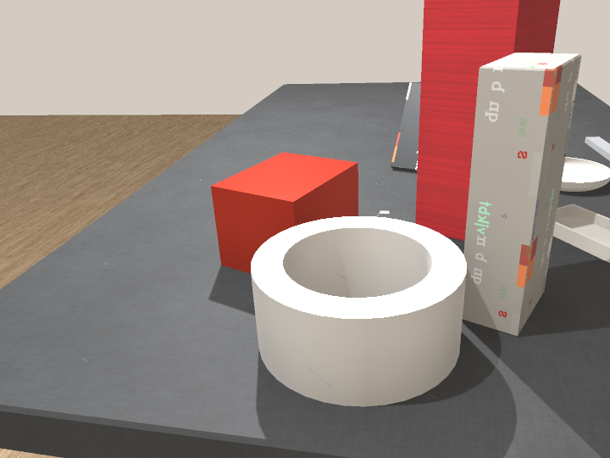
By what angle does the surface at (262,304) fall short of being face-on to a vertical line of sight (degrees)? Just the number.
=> 90
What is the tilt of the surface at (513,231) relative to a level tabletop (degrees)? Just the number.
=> 90
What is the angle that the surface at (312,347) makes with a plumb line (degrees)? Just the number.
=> 0
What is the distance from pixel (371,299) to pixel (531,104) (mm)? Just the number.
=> 113
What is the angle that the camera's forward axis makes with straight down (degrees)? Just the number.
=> 65
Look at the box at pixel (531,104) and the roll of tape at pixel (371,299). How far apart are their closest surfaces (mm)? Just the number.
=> 5
